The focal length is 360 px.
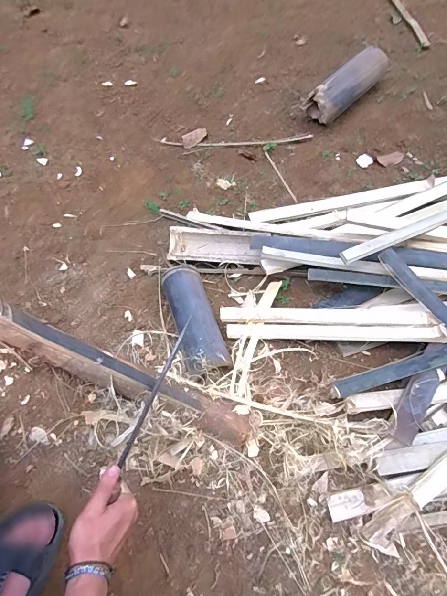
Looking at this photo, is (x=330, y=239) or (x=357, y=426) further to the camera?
(x=330, y=239)

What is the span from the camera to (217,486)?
2.079ft

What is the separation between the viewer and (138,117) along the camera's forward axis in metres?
1.142

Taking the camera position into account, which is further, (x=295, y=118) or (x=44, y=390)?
(x=295, y=118)

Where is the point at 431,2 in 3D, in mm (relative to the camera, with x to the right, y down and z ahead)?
(852, -1213, 1463)

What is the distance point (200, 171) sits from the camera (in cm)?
102.7

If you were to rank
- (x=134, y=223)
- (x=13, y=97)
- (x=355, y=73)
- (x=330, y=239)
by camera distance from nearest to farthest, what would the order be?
(x=330, y=239) < (x=134, y=223) < (x=355, y=73) < (x=13, y=97)

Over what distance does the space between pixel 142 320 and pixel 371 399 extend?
48.9 centimetres

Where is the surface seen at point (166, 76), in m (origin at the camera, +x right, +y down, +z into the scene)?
(-0.196, -0.767, 1.233)

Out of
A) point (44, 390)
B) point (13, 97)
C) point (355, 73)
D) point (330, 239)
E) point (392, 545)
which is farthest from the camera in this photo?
point (13, 97)

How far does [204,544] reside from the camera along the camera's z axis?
0.589 metres

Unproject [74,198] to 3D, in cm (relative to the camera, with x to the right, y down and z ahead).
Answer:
(-40.6, -27.2, 97.4)

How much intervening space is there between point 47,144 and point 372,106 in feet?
3.340

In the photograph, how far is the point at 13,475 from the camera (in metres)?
0.628

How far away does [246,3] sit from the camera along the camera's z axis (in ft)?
4.720

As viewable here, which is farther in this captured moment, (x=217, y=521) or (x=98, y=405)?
(x=98, y=405)

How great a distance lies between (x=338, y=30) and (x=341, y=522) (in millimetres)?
1593

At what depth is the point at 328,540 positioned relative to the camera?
597mm

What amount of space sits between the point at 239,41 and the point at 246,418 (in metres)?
1.341

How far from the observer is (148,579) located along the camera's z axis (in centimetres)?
56.0

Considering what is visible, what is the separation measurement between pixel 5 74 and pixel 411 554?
1713mm

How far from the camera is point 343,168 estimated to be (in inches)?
40.85

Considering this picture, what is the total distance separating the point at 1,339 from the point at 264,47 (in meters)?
1.286
